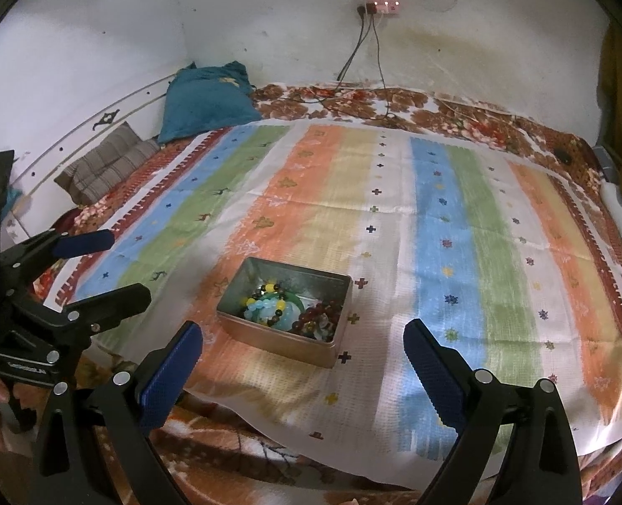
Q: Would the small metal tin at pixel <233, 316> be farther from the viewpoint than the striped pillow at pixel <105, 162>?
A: No
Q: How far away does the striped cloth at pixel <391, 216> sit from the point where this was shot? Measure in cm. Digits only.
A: 44.8
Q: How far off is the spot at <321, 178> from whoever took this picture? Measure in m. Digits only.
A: 0.547
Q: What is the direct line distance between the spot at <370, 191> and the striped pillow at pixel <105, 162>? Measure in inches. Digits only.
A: 33.4
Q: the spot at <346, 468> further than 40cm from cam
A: No
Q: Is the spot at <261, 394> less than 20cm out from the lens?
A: No
